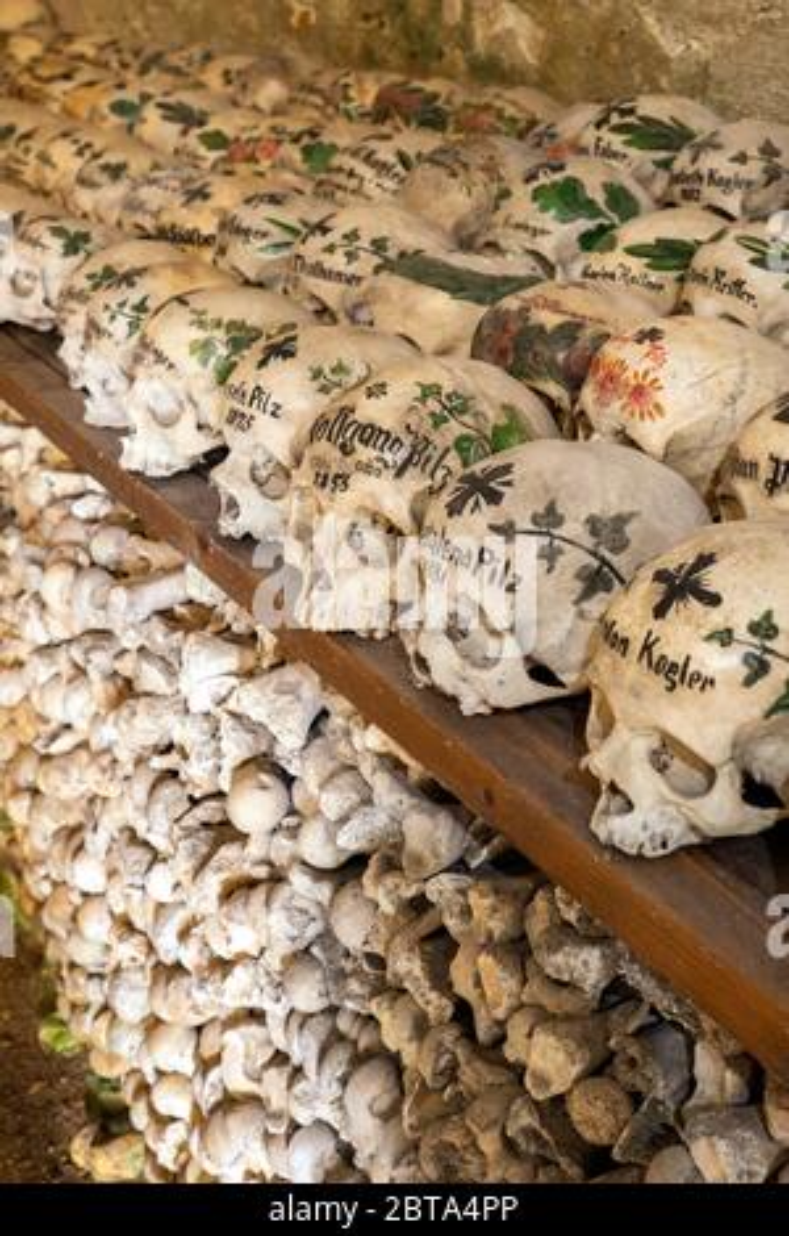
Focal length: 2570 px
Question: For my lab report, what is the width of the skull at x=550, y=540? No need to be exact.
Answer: 0.1 meters

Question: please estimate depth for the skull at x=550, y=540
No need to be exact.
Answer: 1.4 meters

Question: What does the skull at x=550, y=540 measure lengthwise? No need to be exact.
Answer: 0.2 meters

